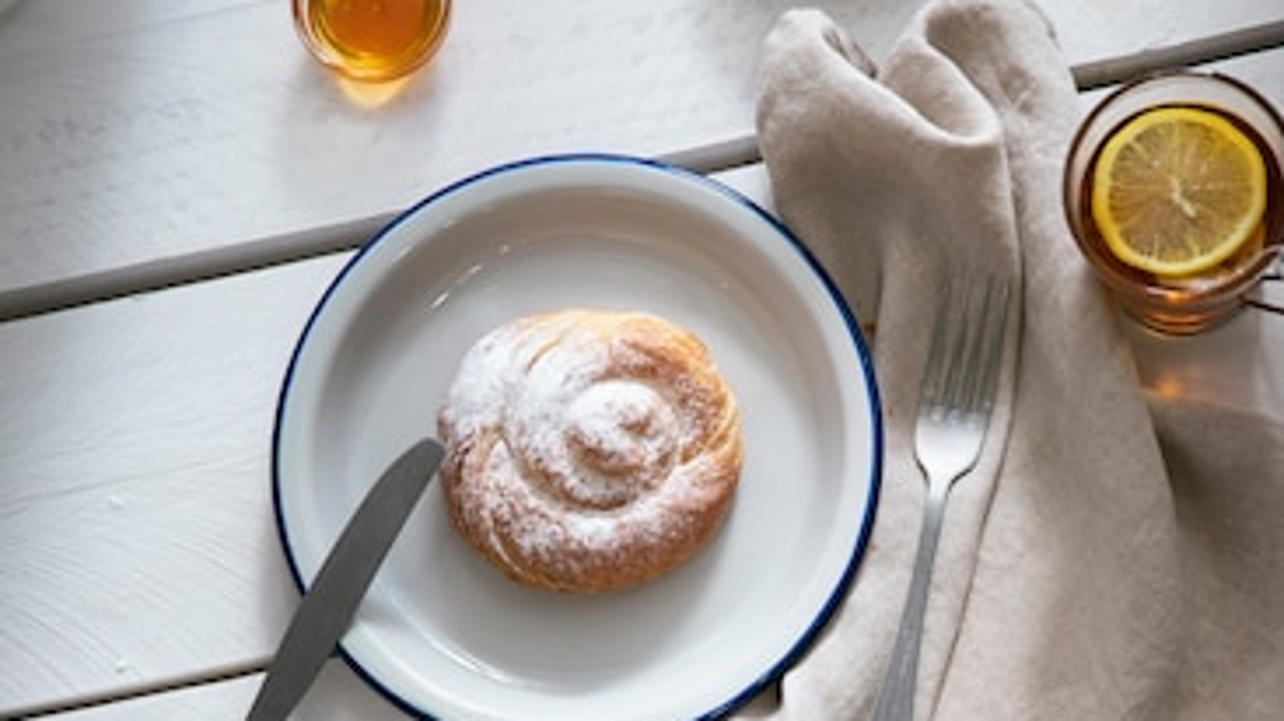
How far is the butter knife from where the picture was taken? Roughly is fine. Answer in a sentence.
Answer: It's roughly 1.2 m from the lens.
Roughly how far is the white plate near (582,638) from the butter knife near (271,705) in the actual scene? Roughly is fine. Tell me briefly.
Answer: Around 0.1 m, point to point.
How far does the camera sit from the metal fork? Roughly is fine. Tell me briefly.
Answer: Looks like 1.2 m.
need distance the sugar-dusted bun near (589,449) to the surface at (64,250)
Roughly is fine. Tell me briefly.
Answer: Estimated: 0.2 m.
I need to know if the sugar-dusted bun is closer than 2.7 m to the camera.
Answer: Yes.
